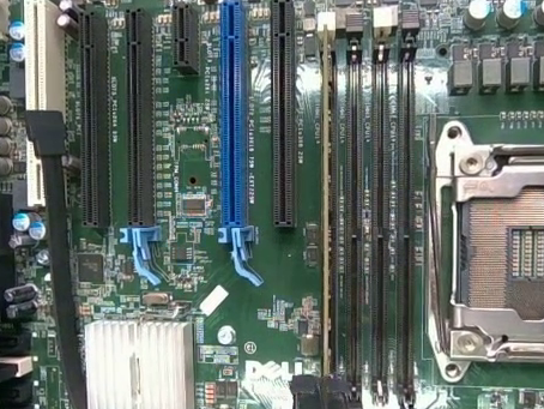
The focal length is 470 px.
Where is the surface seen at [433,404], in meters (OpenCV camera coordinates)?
(0.065, 0.081, 0.182)

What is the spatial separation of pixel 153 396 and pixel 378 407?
9.2cm

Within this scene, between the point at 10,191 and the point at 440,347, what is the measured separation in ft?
0.65

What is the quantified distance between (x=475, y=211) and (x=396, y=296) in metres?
0.04

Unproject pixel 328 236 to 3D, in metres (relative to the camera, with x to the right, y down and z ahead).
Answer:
(0.023, 0.013, 0.188)

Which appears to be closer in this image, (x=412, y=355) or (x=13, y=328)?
(x=412, y=355)

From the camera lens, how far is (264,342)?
19.5cm

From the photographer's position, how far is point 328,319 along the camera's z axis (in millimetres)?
187

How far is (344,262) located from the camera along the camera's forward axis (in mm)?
189

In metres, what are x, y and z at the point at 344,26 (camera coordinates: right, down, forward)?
(0.029, -0.069, 0.187)

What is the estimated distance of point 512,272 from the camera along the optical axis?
0.581 feet

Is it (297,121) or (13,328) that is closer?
(297,121)

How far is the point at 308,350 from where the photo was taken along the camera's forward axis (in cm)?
19.1

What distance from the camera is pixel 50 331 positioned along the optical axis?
0.21 metres

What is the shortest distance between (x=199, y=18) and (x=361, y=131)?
8.3 centimetres

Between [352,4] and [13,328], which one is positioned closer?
[352,4]

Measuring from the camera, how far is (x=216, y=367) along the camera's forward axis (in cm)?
19.8

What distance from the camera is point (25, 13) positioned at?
200mm

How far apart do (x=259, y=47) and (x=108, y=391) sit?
0.16 m

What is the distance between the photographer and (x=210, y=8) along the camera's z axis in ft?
0.67

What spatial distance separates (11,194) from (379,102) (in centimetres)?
16.4
